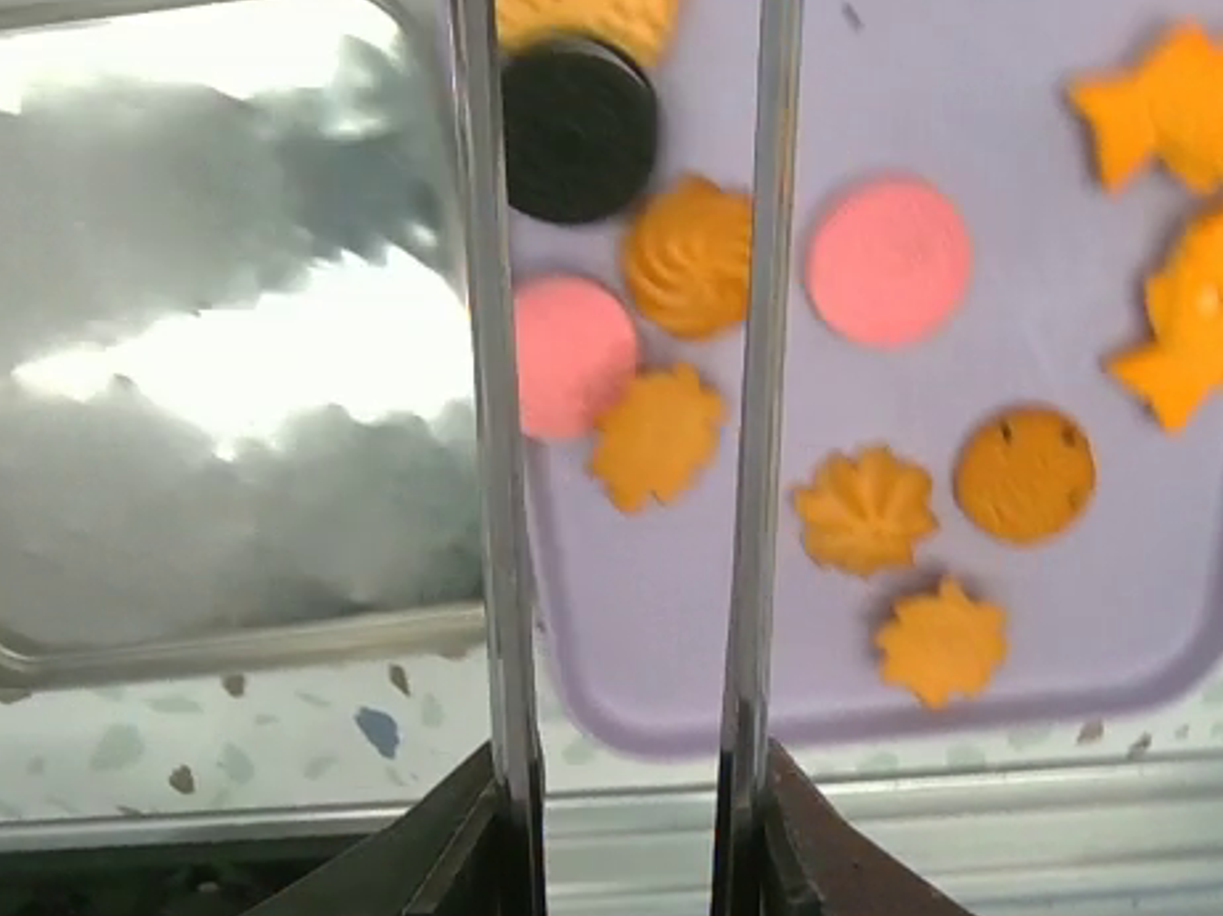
<question>Copying the photo's arrangement of the pink round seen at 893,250 and the orange flower cookie seen at 686,244 onto a shelf, which side would the orange flower cookie seen at 686,244 occupy, left or right?</question>
<answer>Left</answer>
<question>Reading this image like a line of English text, which would you reach first, the pink round or the orange flower cookie seen at 686,244?</question>
<answer>The orange flower cookie</answer>
<question>Turning the photo upside down by flipping it top to bottom, on which side would the lilac tray seen at 946,46 appear, right or left?</question>
<answer>Right</answer>
